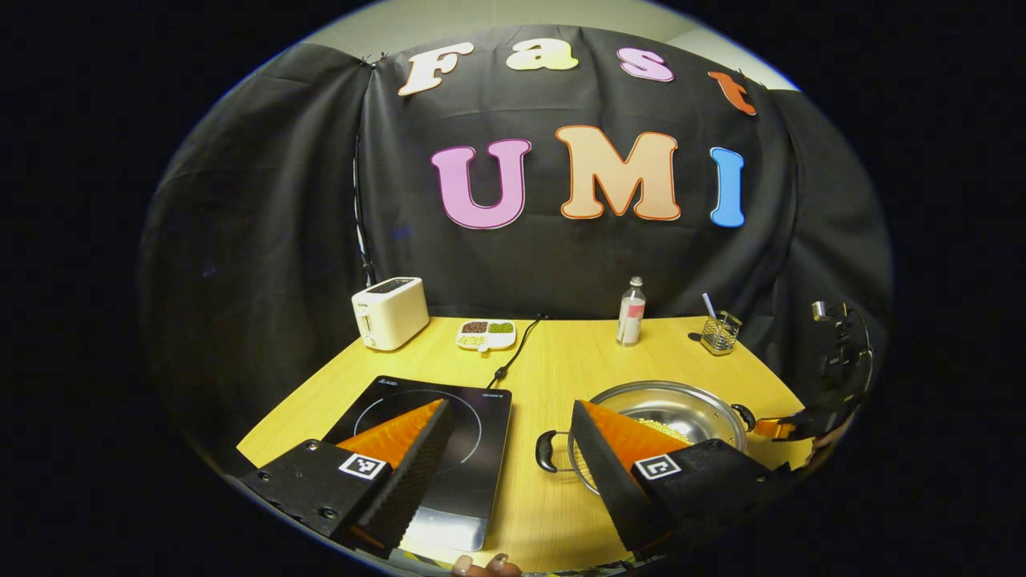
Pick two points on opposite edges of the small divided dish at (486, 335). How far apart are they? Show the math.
Real size ≈ 15.5 cm
Edges: (457, 335), (516, 335)
Size in pixels = 516 − 457 = 59 px
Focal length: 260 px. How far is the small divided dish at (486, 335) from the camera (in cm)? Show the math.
Depth = focal length × real size ÷ size in pixels = 260 × 15.5 ÷ 59 = 68.3 cm
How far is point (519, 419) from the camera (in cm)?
38.5
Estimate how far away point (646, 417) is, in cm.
31.6
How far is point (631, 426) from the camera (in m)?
0.103
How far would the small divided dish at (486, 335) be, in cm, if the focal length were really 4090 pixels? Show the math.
Depth = focal length × real size ÷ size in pixels = 4090 × 15.5 ÷ 59 = 1074.5 cm
